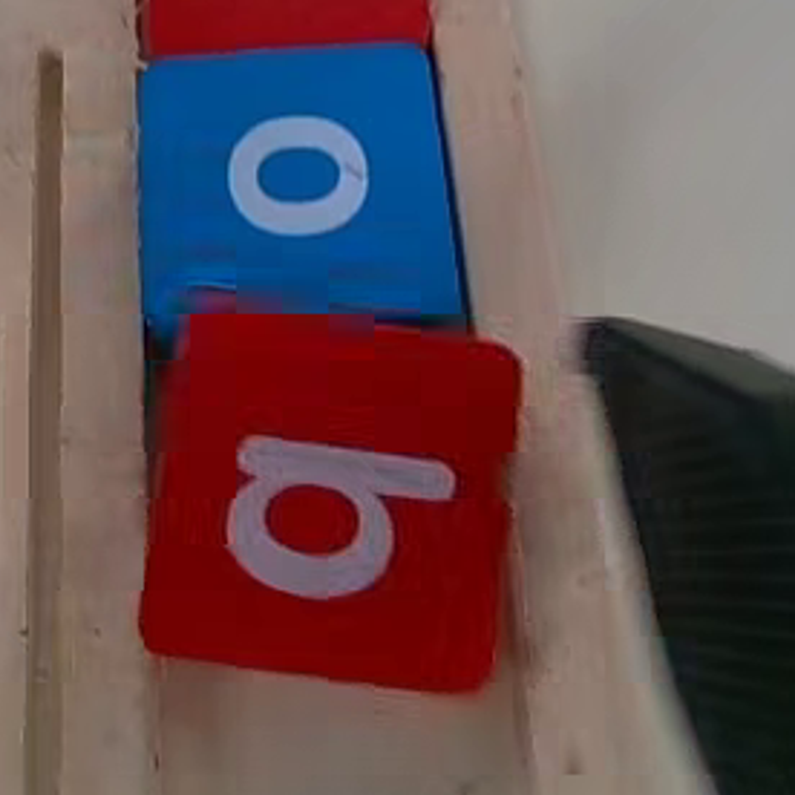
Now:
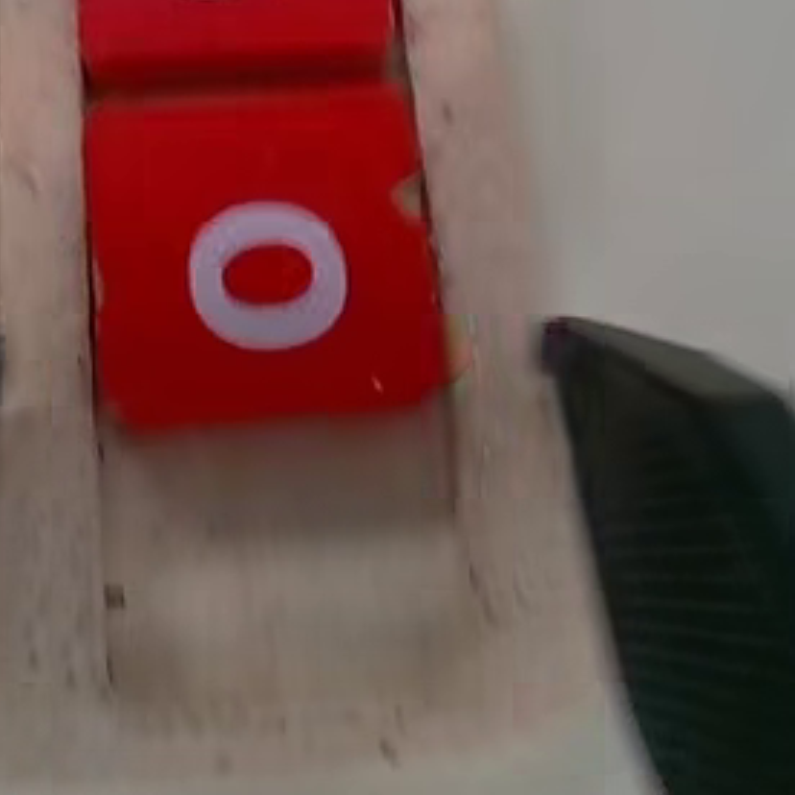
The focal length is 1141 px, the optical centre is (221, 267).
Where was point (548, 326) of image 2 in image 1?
on the gripper
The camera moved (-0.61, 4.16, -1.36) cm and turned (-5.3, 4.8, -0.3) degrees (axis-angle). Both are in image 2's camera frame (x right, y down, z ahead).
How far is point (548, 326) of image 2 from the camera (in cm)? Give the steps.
Match in image 1: it moves with the camera, so can't triangulate
Depth by eye ≈ 10.4 cm
